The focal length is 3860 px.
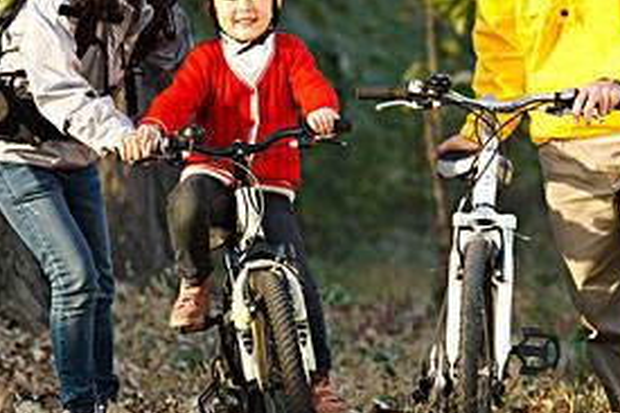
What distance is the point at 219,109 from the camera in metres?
13.3

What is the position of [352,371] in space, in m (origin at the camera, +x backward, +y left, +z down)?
(-19.11, -0.21, 0.81)

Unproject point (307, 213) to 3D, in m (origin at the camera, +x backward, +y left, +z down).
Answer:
(-35.07, 0.02, 0.06)

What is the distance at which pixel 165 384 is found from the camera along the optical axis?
55.4 ft

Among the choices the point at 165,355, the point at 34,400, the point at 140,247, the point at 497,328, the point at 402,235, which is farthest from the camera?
the point at 402,235

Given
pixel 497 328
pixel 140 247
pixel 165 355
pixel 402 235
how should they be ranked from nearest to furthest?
1. pixel 497 328
2. pixel 165 355
3. pixel 140 247
4. pixel 402 235

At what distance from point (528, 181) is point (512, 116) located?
21.3m

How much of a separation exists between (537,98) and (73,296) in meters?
2.32

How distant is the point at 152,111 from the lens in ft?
42.9

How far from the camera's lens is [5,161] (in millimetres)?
13803

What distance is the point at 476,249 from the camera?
12320mm

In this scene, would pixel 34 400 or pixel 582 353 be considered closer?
pixel 34 400

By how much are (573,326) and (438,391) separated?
28.1 feet

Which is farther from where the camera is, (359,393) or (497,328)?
(359,393)

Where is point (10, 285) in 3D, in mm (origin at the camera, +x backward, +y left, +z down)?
(-18479, 1435, 378)

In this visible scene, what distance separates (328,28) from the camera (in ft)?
99.1

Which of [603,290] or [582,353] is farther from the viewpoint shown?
[582,353]

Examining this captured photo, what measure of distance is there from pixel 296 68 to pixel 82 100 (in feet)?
2.67

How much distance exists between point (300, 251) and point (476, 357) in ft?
3.93

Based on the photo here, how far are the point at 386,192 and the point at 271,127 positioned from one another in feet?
74.2

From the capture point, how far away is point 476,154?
42.0 feet

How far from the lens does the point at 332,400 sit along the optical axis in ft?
44.3

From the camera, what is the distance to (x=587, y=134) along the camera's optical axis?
1354cm
